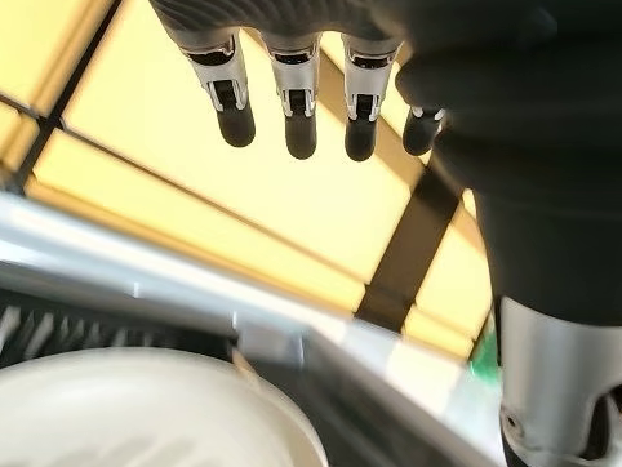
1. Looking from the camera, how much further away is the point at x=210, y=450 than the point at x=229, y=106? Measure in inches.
3.2 inches
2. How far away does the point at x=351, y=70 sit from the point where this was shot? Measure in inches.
5.5 inches
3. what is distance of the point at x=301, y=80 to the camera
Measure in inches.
5.2 inches
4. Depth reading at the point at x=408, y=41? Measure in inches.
2.4 inches
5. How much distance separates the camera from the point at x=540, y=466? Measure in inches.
3.1 inches
